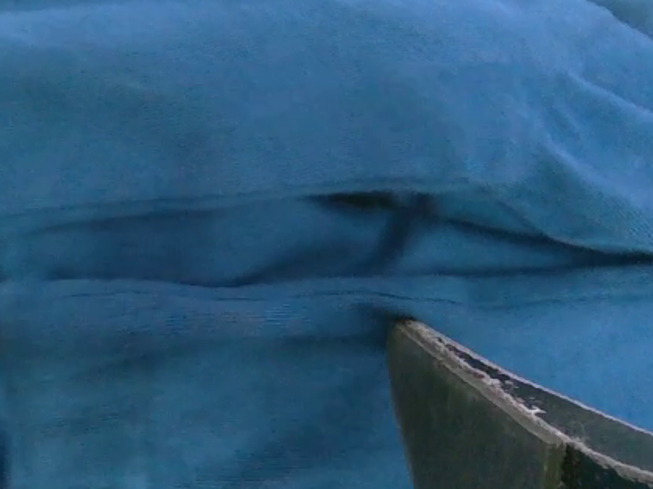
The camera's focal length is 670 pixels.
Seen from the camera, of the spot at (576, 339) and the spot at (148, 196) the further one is the spot at (576, 339).
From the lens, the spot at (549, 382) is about 16 centimeters away.
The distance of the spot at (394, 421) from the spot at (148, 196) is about 7 centimeters.
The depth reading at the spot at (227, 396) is 14 centimeters.
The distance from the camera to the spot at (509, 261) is 16 centimeters.
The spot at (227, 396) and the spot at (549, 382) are 7 centimeters apart.
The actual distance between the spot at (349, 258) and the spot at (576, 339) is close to 5 centimeters.
